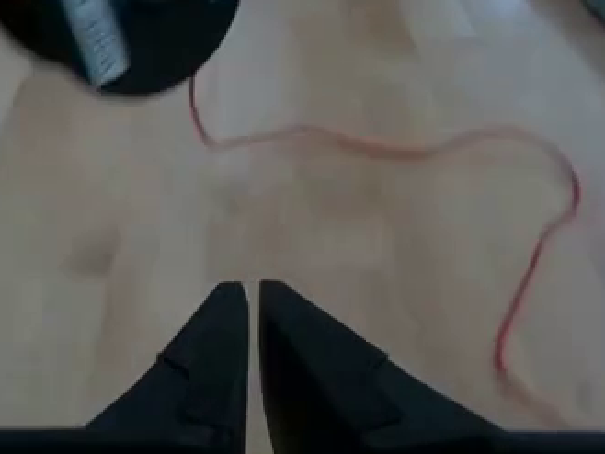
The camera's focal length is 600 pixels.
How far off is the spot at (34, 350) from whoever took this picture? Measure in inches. 9 in
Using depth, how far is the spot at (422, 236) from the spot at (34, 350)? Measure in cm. 18 cm
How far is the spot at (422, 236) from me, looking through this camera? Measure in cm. 29 cm
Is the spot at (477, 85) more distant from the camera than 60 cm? no
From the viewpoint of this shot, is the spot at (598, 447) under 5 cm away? yes
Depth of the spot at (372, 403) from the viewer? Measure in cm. 7 cm
